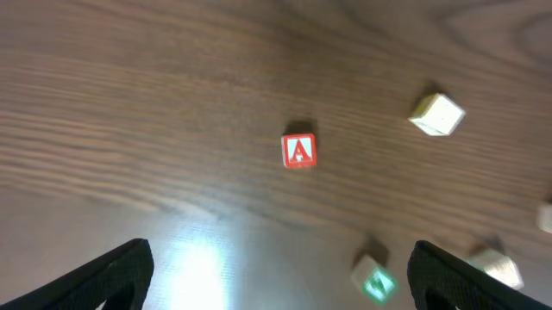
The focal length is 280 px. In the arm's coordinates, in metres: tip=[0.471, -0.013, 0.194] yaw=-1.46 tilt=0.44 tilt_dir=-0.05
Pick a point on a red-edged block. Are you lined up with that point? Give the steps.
Red-edged block: at (297, 143)
Spot straight below the gripper: (261, 182)
Gap right in the picture ≈ 0.033 m
Gap up in the picture ≈ 0.041 m
Picture right, in the arm's axes = (cos(yaw), sin(yaw)) = (cos(-1.46), sin(-1.46)) = (0.111, -0.994)
Picture up, in the arm's axes = (-sin(yaw), cos(yaw)) = (0.994, 0.111)
Move = gap right × picture right + gap up × picture up = 0.033 × (0.111, -0.994) + 0.041 × (0.994, 0.111) = (0.044, -0.028) m
Target = tip + move = (0.471, -0.013) + (0.044, -0.028) = (0.515, -0.041) m
Distance to move = √(0.044² + (-0.028)²) = 0.052 m
Lined up (within 0.02 m)? 0.052 ≥ 0.02, so no
